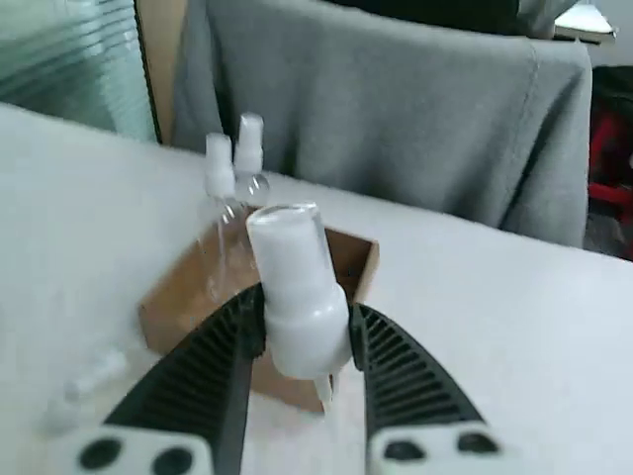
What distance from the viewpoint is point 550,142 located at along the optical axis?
0.471 m

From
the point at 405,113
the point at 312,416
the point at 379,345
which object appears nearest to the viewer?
the point at 379,345

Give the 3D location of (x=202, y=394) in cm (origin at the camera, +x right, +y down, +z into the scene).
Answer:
(-2.5, 3.1, 9.0)

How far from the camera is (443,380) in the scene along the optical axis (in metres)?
0.094

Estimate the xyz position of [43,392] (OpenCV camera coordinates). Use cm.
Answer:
(-20.5, 11.2, 32.5)

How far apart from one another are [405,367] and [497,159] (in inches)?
17.59

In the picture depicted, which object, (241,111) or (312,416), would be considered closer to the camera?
(312,416)

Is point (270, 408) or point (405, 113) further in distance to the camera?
point (405, 113)

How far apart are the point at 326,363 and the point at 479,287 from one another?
1.100 feet

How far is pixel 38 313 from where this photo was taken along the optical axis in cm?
37.0

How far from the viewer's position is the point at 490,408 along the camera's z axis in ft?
1.122

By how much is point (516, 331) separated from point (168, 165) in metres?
0.404

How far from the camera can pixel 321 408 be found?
1.065 ft

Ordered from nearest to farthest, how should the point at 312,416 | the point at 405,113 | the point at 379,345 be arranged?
the point at 379,345
the point at 312,416
the point at 405,113

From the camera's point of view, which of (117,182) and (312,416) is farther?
(117,182)

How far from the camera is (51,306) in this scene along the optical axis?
0.376 meters

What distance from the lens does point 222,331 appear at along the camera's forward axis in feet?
0.366

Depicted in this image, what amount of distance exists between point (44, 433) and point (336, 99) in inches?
15.35

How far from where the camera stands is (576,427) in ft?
1.100

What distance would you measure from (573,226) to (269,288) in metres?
0.481

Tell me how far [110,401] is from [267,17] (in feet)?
1.220

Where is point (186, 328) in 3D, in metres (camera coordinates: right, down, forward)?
(-0.099, 0.064, 0.318)

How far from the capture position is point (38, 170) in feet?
1.593
